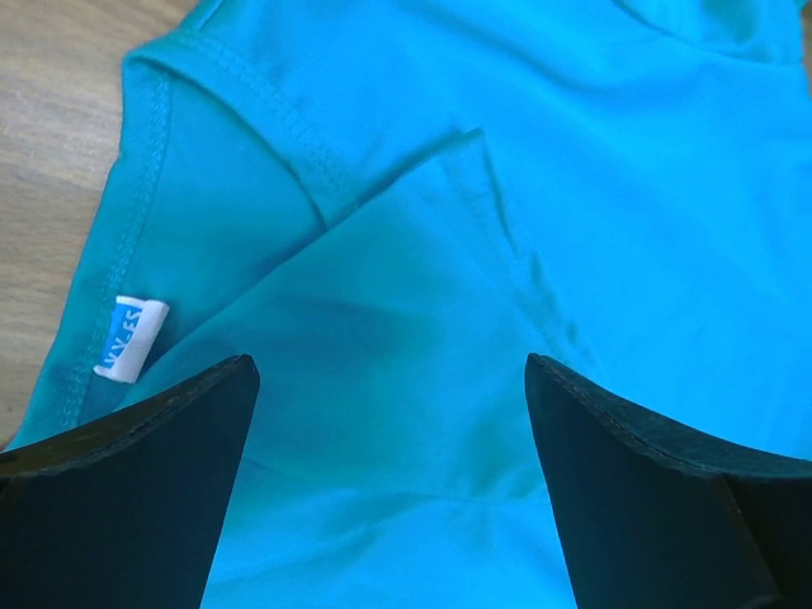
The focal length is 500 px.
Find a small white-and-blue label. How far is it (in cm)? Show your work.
Position in the image: (131, 339)
Edge pixels: (118, 381), (143, 300)
Size in the image = √((143 - 118)² + (381 - 300)²) = 85 px
Physical size ≈ 2.6 cm
Depth = focal length × physical size / size in the image = 500 × 2.6 / 85 = 15.3 cm
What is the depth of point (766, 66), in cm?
20.2
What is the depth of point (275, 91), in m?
0.15
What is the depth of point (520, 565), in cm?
22.3
